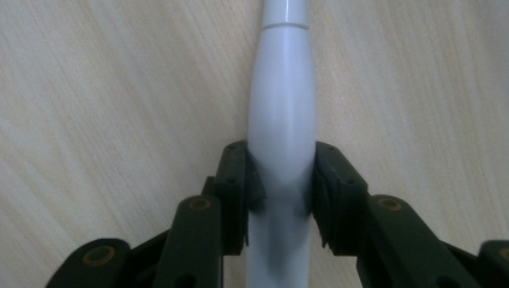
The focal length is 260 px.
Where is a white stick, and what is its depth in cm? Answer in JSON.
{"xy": [281, 138], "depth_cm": 8.0}
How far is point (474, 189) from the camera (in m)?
0.119
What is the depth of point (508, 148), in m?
0.116
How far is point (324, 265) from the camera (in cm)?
12.4
